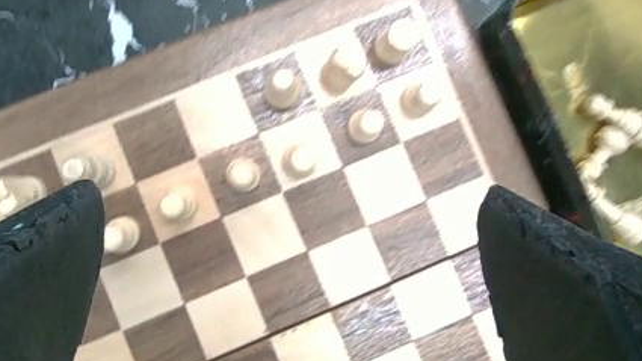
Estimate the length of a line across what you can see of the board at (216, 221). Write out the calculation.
Physical size: about 14.5 cm
Edge pixels: (150, 53), (265, 342)
Apparent size = sqrt((265 - 150)^2 + (342 - 53)^2) = 311 px
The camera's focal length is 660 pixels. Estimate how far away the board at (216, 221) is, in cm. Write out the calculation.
Distance = focal length * physical size / apparent size = 660 * 14.5 / 311 = 30.8 cm
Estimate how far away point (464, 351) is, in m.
0.31
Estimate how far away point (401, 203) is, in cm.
30.9
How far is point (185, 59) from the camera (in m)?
0.31
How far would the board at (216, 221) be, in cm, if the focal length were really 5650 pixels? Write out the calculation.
Distance = focal length * physical size / apparent size = 5650 * 14.5 / 311 = 263.4 cm
